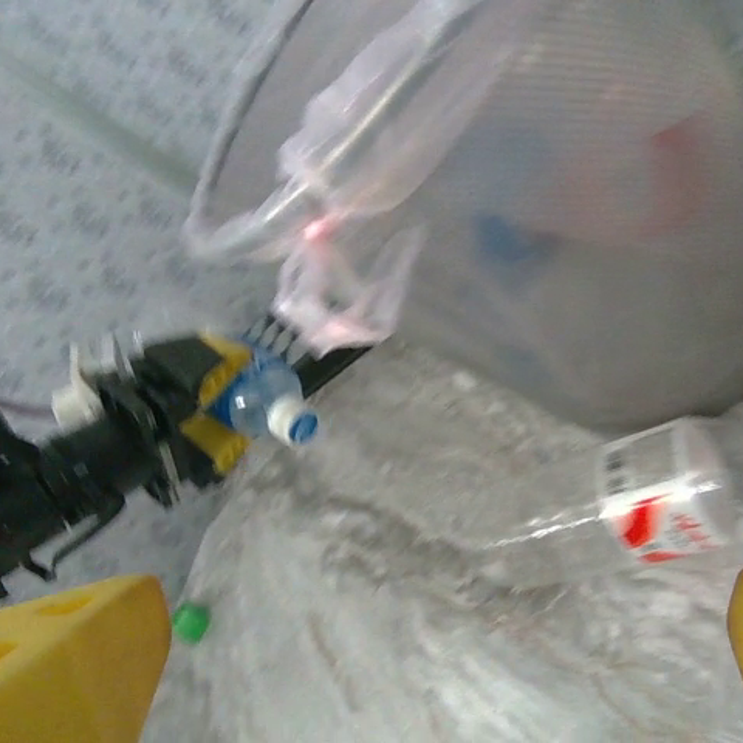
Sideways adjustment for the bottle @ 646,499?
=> 4.0 in right to line up with the bottle @ 646,499.
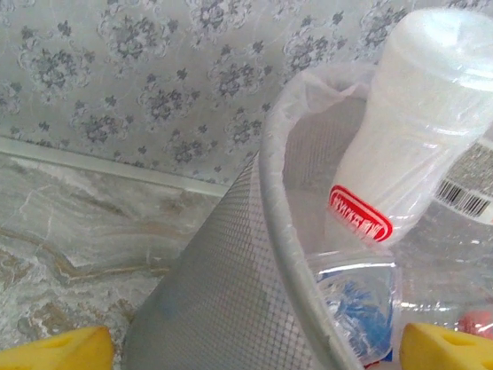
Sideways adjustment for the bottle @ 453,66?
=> 2.8 in right to line up with the bottle @ 453,66.
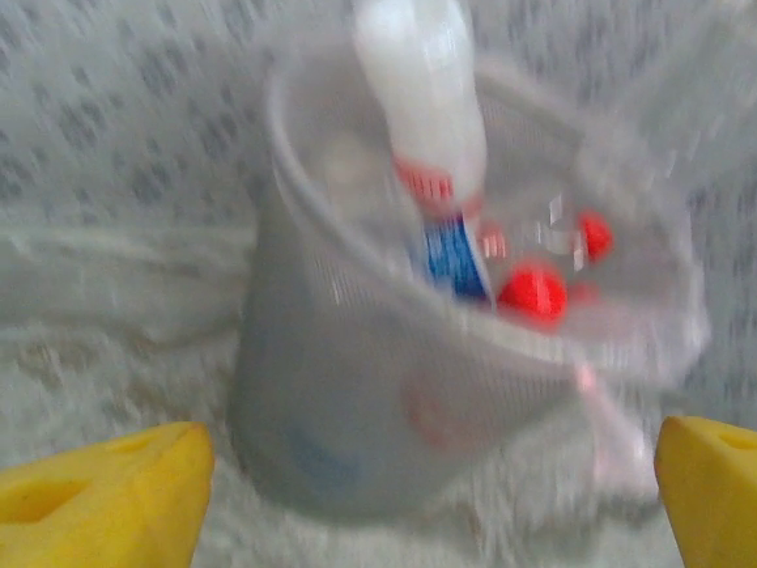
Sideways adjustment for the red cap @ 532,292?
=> 1.8 in right to line up with the red cap @ 532,292.
